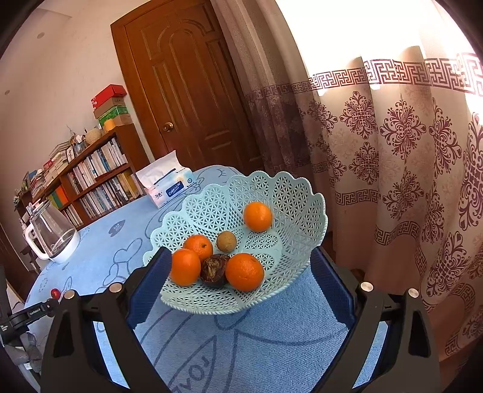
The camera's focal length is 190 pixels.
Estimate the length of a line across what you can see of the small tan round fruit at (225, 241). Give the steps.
Real size: about 2.6 cm
Endpoints: (217, 238), (236, 245)
Apparent size = sqrt((236 - 217)^2 + (245 - 238)^2) = 20 px
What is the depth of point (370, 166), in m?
0.492
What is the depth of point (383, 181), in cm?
32.8
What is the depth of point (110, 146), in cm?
106.5
